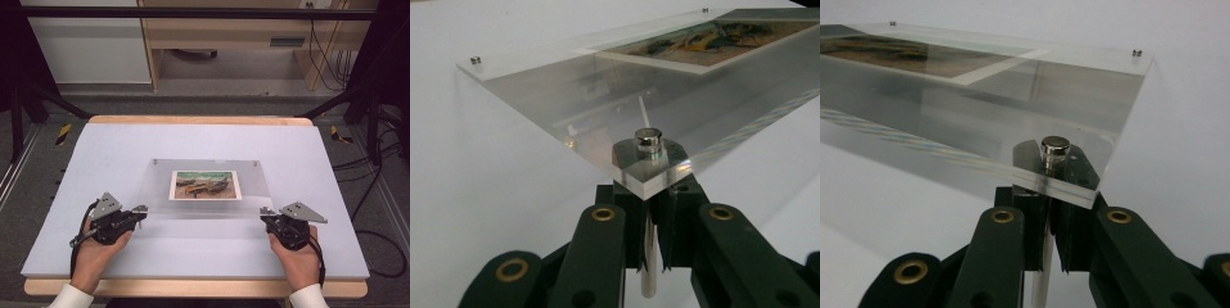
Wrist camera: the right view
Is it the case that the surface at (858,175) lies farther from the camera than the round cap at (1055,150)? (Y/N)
Y
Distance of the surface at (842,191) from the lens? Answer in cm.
18.6 cm or so.
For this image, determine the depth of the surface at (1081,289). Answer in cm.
13.3 cm or so.
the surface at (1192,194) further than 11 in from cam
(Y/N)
N
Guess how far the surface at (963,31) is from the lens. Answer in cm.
Estimated at 34.5 cm.
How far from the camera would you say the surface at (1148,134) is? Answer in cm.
Roughly 19.8 cm from the viewpoint.
